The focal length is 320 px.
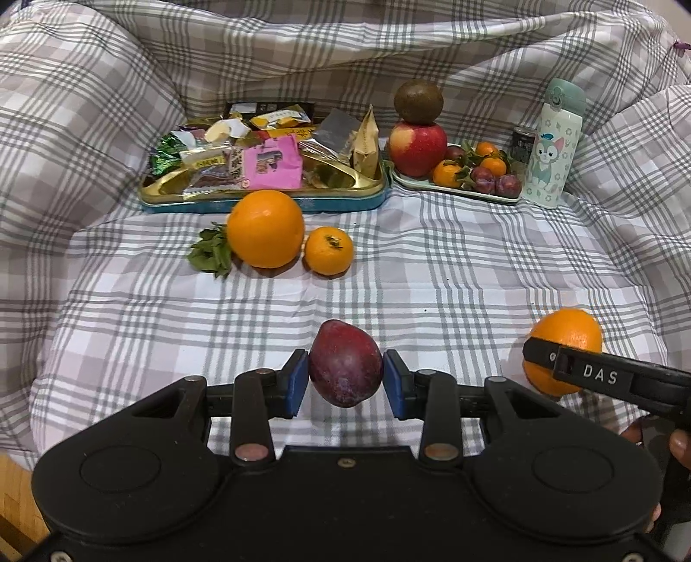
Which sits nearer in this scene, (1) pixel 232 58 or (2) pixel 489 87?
(1) pixel 232 58

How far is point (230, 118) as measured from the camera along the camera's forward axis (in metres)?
0.394

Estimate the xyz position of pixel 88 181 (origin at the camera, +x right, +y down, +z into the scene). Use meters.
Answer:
(-0.290, -0.112, 0.259)

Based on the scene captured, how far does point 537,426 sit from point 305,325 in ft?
0.691

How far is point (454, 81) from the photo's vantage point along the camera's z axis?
0.373 meters

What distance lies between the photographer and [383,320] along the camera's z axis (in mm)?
268

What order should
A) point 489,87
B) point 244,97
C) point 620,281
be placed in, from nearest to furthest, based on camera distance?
point 620,281, point 489,87, point 244,97

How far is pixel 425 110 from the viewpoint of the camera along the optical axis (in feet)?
1.109

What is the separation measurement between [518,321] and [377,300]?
5.42 inches

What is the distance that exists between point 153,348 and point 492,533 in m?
0.269

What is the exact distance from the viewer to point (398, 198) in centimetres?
35.9

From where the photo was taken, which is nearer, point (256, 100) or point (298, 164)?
point (298, 164)

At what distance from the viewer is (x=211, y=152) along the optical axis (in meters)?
0.325

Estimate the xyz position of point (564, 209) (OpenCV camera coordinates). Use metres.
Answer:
(0.334, -0.112, 0.407)

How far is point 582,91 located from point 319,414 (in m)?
0.498

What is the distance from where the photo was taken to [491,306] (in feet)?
0.930

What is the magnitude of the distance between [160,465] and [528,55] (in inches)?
20.73

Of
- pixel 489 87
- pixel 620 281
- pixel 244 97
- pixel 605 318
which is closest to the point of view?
pixel 605 318

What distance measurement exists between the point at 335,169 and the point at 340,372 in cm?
25.8

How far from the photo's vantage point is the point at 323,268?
0.280m

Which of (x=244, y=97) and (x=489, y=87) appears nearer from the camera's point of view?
(x=489, y=87)

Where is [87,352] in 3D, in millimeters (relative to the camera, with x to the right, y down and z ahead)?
(-233, 63, 214)

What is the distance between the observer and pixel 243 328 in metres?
0.253
